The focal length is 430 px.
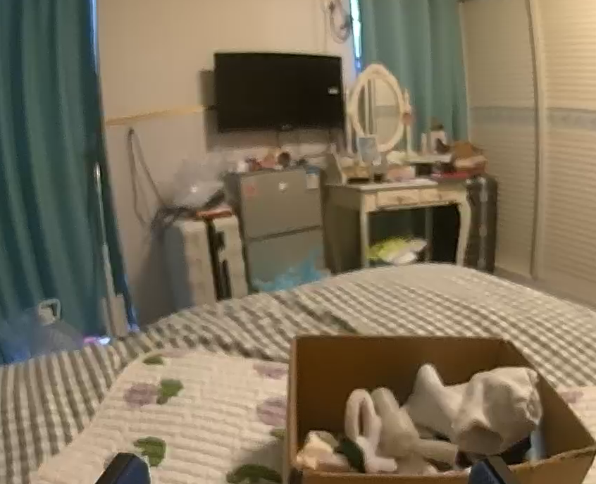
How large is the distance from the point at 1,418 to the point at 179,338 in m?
0.26

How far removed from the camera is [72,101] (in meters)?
1.89

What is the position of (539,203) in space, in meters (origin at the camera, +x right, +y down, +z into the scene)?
(1.442, -0.303, 2.356)

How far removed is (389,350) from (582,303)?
7.708ft

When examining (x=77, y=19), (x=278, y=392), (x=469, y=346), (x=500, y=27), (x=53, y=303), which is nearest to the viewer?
(x=469, y=346)

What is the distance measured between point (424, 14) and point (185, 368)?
2.77 metres

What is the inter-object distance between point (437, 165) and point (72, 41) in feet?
6.78

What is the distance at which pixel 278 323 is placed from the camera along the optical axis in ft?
2.04

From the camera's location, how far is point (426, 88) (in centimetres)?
260.0

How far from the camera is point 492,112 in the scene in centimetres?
259.3

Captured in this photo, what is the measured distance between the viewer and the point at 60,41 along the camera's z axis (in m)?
1.77

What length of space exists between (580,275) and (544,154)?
73.5 centimetres

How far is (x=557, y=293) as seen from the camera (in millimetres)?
2291

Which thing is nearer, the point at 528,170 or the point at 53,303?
the point at 53,303

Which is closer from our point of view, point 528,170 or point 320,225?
point 320,225

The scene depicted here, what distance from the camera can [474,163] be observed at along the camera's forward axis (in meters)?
2.40

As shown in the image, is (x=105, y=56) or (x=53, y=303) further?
(x=105, y=56)

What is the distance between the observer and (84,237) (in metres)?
1.99

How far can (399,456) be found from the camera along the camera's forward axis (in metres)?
0.29

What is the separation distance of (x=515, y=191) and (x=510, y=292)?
2.13 m

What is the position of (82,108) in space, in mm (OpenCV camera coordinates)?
(-1055, -722, 1927)

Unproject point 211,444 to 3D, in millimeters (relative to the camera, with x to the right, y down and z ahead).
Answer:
(-85, 192, 382)

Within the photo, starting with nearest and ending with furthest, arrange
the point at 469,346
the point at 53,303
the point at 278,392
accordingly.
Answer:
the point at 469,346 → the point at 278,392 → the point at 53,303
